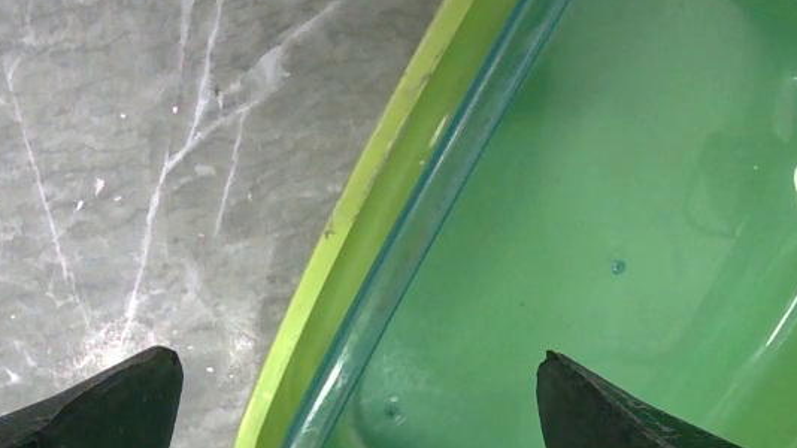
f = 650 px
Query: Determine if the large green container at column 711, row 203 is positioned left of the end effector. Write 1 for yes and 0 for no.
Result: 0
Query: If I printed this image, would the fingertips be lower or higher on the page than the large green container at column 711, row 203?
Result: Lower.
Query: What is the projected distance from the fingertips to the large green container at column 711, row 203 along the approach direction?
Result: About 0.157 m.
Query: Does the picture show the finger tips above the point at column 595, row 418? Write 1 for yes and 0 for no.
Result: 1.
